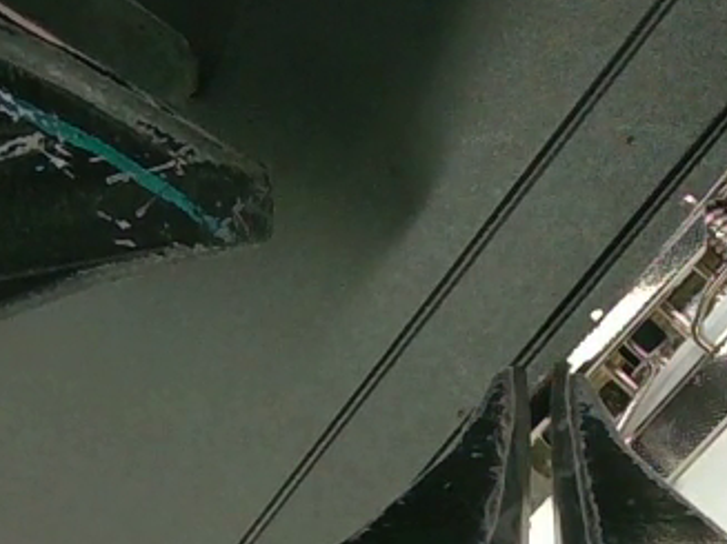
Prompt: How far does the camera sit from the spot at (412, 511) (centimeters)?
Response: Roughly 9.1 centimeters.

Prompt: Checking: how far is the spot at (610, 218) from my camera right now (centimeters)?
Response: Roughly 15.8 centimeters.

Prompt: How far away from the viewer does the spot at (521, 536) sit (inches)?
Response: Roughly 3.3 inches.

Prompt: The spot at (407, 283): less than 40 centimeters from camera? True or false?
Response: True.

